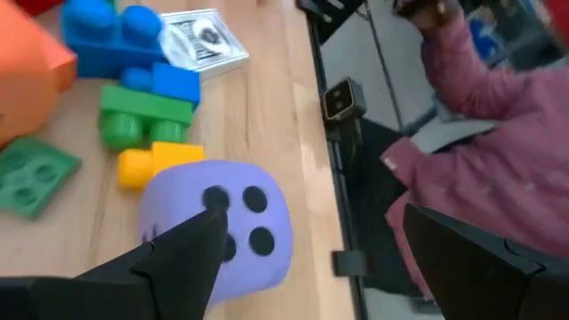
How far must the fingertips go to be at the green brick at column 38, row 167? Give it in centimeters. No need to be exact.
The gap between the jaw tips and the green brick at column 38, row 167 is about 17 centimeters.

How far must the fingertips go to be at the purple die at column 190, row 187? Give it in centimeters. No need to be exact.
The gap between the jaw tips and the purple die at column 190, row 187 is about 8 centimeters.

